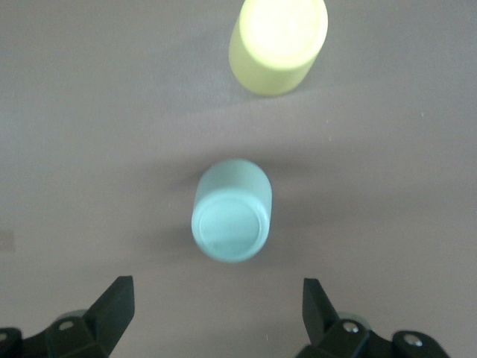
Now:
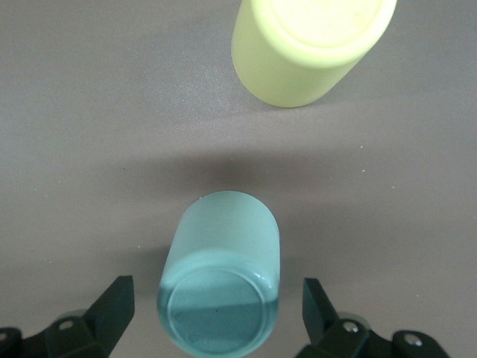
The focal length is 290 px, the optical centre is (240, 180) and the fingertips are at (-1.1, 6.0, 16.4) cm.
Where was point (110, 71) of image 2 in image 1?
[142, 77]
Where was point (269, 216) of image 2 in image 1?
[263, 175]
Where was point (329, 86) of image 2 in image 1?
[297, 80]
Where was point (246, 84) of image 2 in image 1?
[240, 81]
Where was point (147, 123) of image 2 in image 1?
[171, 113]
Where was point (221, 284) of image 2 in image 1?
[231, 209]
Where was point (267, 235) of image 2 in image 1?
[261, 185]
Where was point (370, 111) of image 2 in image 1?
[332, 95]
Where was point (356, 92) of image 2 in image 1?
[320, 81]
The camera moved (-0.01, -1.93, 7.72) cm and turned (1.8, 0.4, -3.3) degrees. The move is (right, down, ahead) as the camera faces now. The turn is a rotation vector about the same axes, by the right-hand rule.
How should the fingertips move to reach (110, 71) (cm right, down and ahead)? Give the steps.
Same point in image 1: (142, 77)
Lens distortion: small
Corrected for the turn = (142, 77) rotated by (-1.8, -0.4, 3.3) degrees = (147, 81)
Shift in x = 147 - 110 = 37 px
Pixels from centre = 147 - 240 = -93 px
Depth = (focal length * move right - pixels from centre * move ahead) / shift = (290 * (-0.01) - (-93) * 7.72) / 37 = (-2.9 - (-717.96)) / 37 = 715.06 / 37 = 19.3 cm
Right of the camera = (x - centre x) * depth / focal length = (110 - 240) * 19.3 / 290 = -8.7 cm
Down from the camera = (y - centre y) * depth / focal length = (71 - 180) * 19.3 / 290 = -7.3 cm
From the fingertips = (right, down, depth) - fingertips = (-8.7, -7.3, 19.3) - (-1.1, 6.0, 16.4) = (-7.6, -13.3, 2.9) cm
Between the fingers? no
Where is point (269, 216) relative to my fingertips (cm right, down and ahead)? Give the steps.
Same point in image 1: (263, 175)
Lens distortion: small
Corrected for the turn = (263, 175) rotated by (-1.8, -0.4, 3.3) degrees = (261, 185)
Shift in y = 185 - 216 = -31 px
Pixels from centre = 185 - 180 = 5 px
Depth = (focal length * move down - pixels from centre * move ahead) / shift = (290 * (-1.93) - 5 * 7.72) / (-31) = (-559.7 - 38.6) / (-31) = -598.3 / (-31) = 19.3 cm
Right of the camera = (x - centre x) * depth / focal length = (269 - 240) * 19.3 / 290 = 1.9 cm
Down from the camera = (y - centre y) * depth / focal length = (216 - 180) * 19.3 / 290 = 2.4 cm
From the fingertips = (right, down, depth) - fingertips = (1.9, 2.4, 19.3) - (-1.1, 6.0, 16.4) = (3.0, -3.6, 2.9) cm
Between the fingers? no
